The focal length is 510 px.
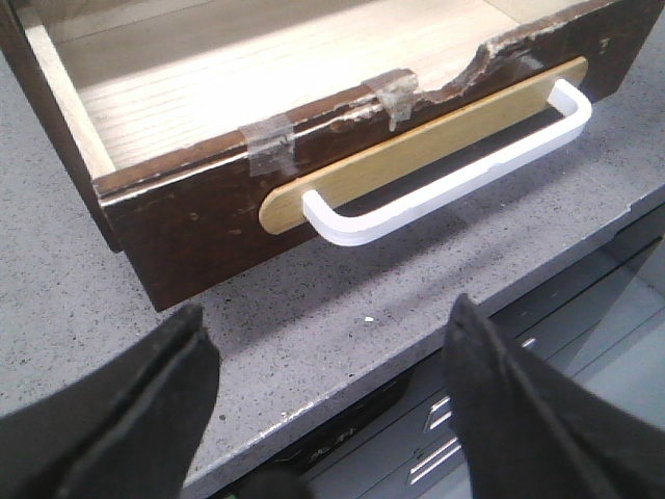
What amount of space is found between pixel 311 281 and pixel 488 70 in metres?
0.20

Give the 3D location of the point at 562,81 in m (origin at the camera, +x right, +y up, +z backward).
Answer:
(0.121, 0.077, -0.272)

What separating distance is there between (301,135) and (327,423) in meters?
0.22

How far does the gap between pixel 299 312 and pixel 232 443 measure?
9.4 cm

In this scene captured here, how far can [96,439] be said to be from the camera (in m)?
0.07

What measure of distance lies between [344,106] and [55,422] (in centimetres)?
16.1

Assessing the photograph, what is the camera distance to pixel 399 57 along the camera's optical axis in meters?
0.35

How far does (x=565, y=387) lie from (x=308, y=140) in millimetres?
144

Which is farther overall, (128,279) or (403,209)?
(128,279)

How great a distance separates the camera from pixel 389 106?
0.710 feet

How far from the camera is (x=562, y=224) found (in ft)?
1.31

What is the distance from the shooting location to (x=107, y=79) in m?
0.34

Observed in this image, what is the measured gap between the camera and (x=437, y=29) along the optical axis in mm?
377

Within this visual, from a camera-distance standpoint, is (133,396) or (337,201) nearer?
(133,396)

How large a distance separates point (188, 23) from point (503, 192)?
28.0cm

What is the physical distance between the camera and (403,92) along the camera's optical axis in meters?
0.22

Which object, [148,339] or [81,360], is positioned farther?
[81,360]

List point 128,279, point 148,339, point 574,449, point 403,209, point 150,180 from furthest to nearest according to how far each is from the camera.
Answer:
point 128,279
point 403,209
point 150,180
point 148,339
point 574,449

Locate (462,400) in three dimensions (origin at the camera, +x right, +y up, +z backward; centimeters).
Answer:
(2.6, -3.5, -10.4)

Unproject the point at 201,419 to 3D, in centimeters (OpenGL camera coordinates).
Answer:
(-2.7, -4.0, -10.5)

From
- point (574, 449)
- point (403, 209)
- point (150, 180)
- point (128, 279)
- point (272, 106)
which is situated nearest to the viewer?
point (574, 449)

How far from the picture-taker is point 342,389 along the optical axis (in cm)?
32.2

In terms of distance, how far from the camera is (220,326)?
34.9 centimetres
